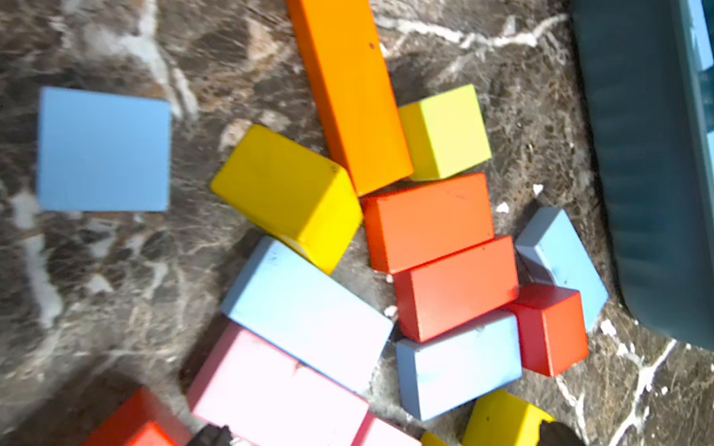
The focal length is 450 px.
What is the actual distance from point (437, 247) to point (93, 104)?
0.132m

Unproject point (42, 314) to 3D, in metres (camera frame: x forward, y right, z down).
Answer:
(0.142, -0.093, 0.025)

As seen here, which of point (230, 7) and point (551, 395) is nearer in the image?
point (230, 7)

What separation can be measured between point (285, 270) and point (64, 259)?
0.067 m

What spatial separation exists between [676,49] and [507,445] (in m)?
0.184

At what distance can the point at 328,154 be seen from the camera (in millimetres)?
184

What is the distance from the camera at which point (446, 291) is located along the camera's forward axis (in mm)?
196

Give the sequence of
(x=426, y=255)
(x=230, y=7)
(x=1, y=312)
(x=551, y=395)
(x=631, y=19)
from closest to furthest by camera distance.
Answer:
(x=1, y=312), (x=230, y=7), (x=426, y=255), (x=631, y=19), (x=551, y=395)

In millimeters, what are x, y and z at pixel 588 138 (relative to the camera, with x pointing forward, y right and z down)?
(263, 139, -48)

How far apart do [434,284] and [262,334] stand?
74 mm

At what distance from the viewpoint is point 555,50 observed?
0.248 metres

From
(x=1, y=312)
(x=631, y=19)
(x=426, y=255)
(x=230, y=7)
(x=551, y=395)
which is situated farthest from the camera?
(x=551, y=395)

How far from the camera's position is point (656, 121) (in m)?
0.216

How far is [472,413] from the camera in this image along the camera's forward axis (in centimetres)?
22.2

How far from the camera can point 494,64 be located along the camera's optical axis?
0.226 m

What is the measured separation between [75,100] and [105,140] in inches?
0.45

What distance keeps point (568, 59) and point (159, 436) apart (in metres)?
0.258

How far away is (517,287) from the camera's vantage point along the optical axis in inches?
8.52

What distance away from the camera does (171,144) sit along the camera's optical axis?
15.7 centimetres

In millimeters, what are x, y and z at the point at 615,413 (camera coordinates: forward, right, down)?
(280, 158, 108)

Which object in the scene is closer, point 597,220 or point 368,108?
point 368,108

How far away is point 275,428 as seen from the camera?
16.2 centimetres

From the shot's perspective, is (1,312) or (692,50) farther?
(692,50)
